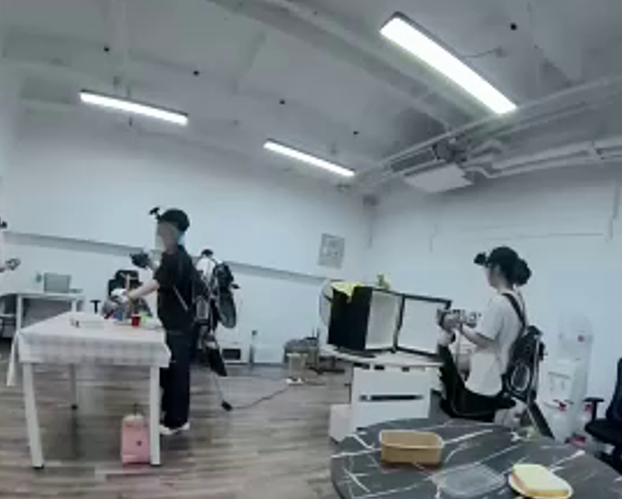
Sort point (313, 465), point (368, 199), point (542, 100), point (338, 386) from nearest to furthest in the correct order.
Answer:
1. point (313, 465)
2. point (542, 100)
3. point (338, 386)
4. point (368, 199)

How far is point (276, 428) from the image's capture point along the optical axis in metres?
2.68

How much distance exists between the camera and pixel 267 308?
562.5 cm

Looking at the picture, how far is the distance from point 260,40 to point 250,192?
2.45m

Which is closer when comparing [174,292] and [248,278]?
[174,292]

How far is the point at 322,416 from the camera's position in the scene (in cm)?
299.4

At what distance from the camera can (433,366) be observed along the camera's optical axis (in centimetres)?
224.6

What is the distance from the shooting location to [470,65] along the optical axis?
220.6 cm

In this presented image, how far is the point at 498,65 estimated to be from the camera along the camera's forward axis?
2.95 meters

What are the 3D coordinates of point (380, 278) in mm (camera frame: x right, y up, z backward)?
(508, -207, -2604)

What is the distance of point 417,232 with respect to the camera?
507.0 centimetres

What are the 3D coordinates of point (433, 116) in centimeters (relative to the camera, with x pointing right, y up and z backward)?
(123.1, 149.4, -366.8)

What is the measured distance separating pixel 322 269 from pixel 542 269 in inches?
143.28

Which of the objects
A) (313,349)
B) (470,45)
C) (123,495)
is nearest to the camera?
(123,495)

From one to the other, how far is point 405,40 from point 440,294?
301.8cm

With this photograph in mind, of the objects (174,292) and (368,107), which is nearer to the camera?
(174,292)

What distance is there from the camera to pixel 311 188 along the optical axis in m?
5.96

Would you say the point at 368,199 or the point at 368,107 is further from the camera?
the point at 368,199

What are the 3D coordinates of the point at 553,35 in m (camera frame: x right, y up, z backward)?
(1.825, 1.960, -2.387)

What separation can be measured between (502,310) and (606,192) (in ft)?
6.92

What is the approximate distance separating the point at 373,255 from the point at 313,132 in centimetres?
228.8

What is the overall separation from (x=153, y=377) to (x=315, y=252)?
4.17 m

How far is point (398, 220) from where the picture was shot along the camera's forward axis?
5608mm
